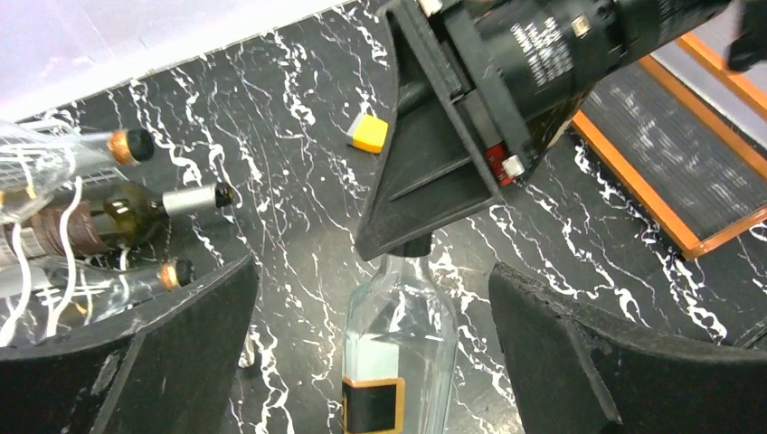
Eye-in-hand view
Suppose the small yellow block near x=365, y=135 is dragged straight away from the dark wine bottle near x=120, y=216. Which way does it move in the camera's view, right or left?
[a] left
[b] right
b
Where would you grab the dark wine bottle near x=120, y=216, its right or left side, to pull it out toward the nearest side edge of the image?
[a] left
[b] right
a
